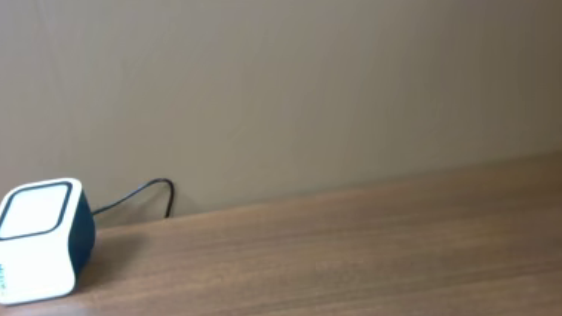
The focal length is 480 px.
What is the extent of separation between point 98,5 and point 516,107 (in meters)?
0.532

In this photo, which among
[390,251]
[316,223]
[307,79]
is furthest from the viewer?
[307,79]

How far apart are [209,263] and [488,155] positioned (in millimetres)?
402

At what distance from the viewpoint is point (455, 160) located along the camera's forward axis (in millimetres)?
646

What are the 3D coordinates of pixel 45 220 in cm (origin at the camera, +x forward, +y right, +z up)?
(51.2, -24.5, -6.6)

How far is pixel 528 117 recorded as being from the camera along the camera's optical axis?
63.0 centimetres

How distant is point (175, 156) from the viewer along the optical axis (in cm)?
63.0

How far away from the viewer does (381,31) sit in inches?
23.23

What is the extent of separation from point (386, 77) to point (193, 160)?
268 mm

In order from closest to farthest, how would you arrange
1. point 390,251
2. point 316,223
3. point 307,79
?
point 390,251 → point 316,223 → point 307,79

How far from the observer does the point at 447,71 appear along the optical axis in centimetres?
60.7

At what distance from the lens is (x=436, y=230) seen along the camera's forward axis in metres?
0.500

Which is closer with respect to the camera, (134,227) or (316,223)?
(316,223)

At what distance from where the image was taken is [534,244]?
447 mm

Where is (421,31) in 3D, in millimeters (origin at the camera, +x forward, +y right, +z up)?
(592, 173, 154)

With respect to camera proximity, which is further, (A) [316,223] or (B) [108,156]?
(B) [108,156]

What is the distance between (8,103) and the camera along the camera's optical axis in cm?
60.1

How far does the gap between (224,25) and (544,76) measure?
0.414 m

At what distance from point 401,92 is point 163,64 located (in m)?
0.295

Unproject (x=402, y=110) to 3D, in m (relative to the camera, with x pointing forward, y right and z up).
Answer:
(0.621, 0.158, 0.061)

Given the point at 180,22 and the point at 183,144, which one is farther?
the point at 183,144

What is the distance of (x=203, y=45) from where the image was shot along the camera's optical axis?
1.930 feet

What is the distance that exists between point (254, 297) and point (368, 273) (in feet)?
0.360
